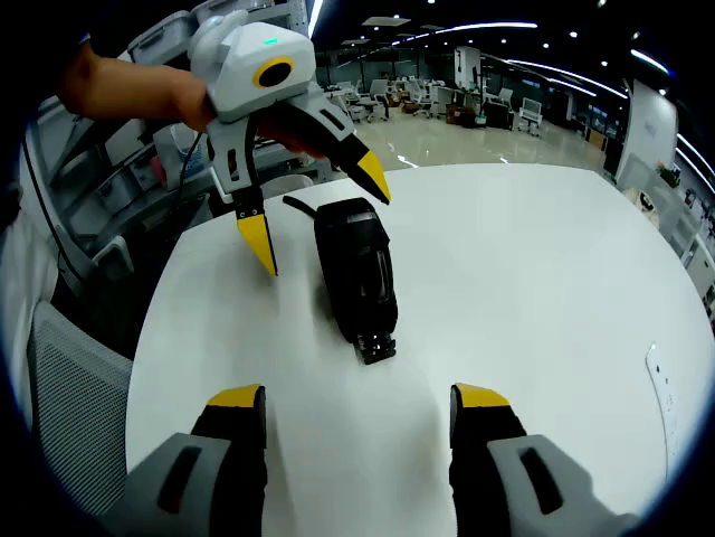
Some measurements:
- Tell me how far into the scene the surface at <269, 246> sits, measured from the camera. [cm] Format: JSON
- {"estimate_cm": 17.3}
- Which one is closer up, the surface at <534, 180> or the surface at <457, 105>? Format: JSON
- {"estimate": "surface at <534, 180>"}
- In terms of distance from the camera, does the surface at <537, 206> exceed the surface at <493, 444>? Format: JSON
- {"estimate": true}
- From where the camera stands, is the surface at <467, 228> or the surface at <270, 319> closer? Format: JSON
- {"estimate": "surface at <270, 319>"}
